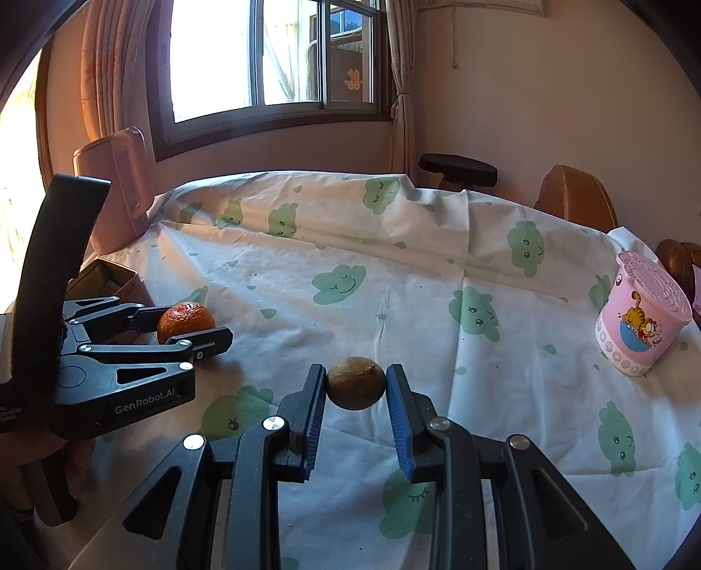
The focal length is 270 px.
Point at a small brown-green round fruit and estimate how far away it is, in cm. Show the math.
Location: (356, 382)
Opposite edges: (352, 410), (360, 356)
Size in pixels = √((360 − 352)² + (410 − 356)²) = 55 px
True size ≈ 2.4 cm
Distance from the camera = focal length × true size / size in pixels = 270 × 2.4 / 55 = 11.8 cm
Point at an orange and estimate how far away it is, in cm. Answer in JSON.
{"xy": [186, 317], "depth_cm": 15.5}
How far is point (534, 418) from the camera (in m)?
0.132
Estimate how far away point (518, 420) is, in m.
0.132
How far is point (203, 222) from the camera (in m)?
0.341
